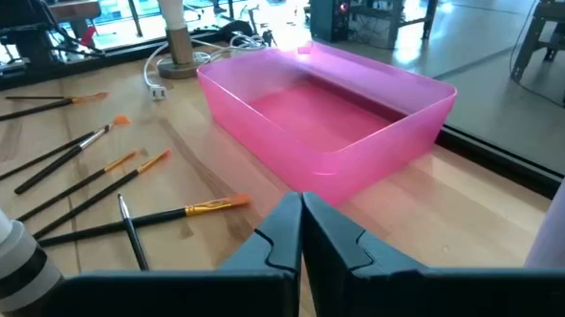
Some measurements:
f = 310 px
Ignoring left-right and up-down, how far ahead of the fingers along the gripper's pointing direction is the paintbrush near column 119, row 119 in inches? Number only.
Answer:
12.8
By how much, and which way, is the pink tray near column 336, row 116 off to the side of the gripper in inches? Number only. Use signs: + is right.
Answer:
2.7
Is the paintbrush near column 119, row 119 further left than the gripper is?
Answer:
Yep
what's the forward distance to the pink tray near column 336, row 116 from the fingertips along the gripper's pointing direction
Answer in inches. Number only.
Answer:
12.2
